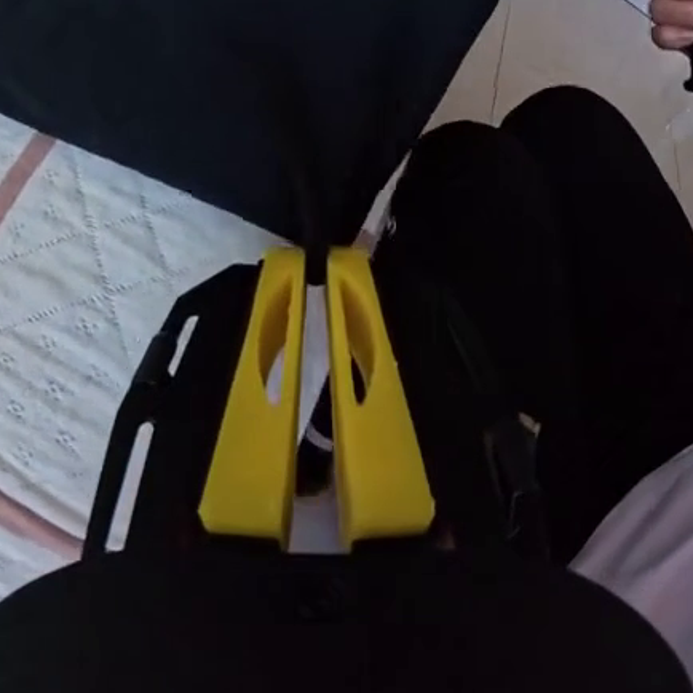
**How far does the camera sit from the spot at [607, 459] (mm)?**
240 mm.

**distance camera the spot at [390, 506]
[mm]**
70 mm.

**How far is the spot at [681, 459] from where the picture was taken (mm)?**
235 mm.

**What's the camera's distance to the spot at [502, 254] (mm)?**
249 mm.

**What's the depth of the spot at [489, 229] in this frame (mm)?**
252 mm.

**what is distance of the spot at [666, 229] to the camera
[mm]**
274 mm.

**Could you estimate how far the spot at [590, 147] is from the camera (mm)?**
282 mm.

